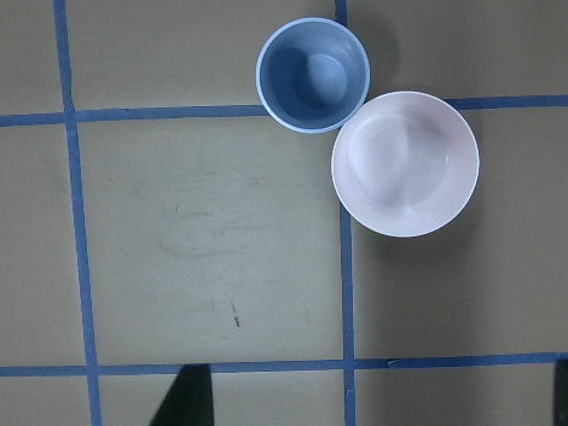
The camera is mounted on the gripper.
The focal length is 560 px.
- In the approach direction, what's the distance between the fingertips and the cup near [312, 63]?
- about 339 millimetres
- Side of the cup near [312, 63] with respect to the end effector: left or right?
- left
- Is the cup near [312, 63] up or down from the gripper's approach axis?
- up
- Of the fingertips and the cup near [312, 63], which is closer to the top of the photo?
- the cup near [312, 63]
